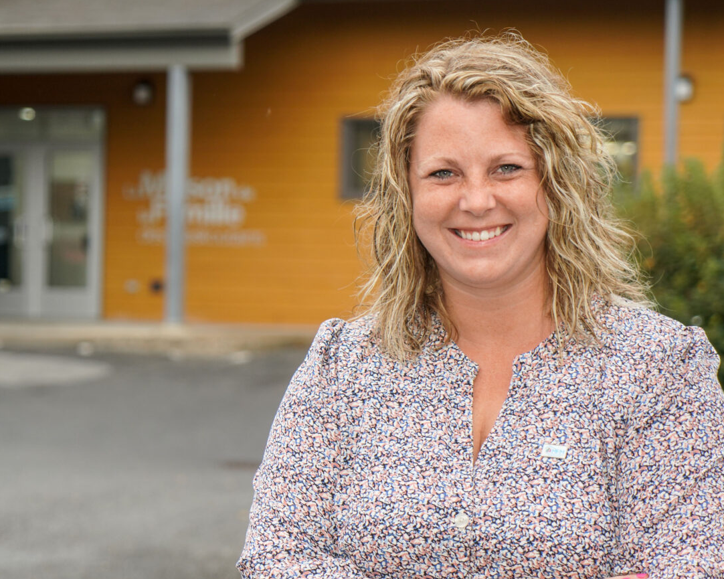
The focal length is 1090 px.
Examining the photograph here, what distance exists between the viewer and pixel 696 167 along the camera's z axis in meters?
5.25

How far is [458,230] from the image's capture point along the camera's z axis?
6.71ft

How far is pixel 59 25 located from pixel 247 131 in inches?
113

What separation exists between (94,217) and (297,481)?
13492mm

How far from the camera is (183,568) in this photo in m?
5.19

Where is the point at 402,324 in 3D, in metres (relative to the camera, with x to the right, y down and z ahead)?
(0.08, 0.07, 2.13)

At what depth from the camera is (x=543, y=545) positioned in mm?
1879

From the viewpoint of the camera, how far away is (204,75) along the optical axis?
1447cm

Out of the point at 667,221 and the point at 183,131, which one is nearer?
the point at 667,221

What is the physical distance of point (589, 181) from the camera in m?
2.09

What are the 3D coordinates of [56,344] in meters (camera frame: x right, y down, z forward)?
(-3.60, 0.65, 12.88)

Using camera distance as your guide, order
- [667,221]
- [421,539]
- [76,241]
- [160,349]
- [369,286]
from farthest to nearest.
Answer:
[76,241], [160,349], [667,221], [369,286], [421,539]

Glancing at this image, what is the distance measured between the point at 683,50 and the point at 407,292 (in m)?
11.8

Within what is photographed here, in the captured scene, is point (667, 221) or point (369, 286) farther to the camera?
point (667, 221)

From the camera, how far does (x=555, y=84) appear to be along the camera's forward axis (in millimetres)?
2036

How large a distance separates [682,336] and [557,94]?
50cm

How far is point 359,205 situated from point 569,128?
21.6 inches

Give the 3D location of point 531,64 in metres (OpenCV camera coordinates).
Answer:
(0.31, -0.42, 2.00)

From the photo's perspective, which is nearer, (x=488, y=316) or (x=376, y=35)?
(x=488, y=316)

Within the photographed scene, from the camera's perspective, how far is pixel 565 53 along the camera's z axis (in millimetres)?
13260

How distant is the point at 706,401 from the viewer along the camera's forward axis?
74.9 inches

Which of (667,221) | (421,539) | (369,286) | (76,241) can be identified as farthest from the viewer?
(76,241)

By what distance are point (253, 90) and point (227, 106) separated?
0.45m
